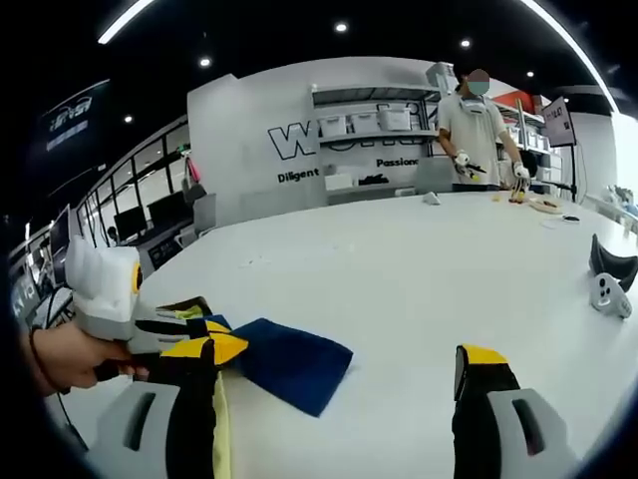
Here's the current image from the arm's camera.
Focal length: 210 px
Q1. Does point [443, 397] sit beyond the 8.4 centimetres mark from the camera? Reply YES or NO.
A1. YES

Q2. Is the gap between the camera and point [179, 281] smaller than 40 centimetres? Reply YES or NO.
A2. NO

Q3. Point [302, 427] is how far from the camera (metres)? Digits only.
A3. 0.141

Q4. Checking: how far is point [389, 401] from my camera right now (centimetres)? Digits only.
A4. 15.6

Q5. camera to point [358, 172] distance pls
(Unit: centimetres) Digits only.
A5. 258.6

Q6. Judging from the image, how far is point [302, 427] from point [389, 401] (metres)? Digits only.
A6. 0.085

